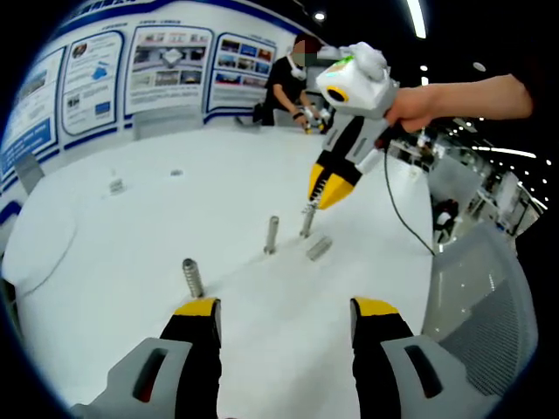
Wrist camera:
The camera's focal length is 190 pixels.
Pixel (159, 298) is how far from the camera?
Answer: around 16.3 centimeters
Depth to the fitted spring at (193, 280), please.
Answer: around 15.8 centimeters
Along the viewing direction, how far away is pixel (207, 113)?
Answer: around 189.3 centimeters
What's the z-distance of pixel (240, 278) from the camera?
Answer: around 21.5 centimeters
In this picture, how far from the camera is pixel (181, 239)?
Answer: around 24.6 centimeters
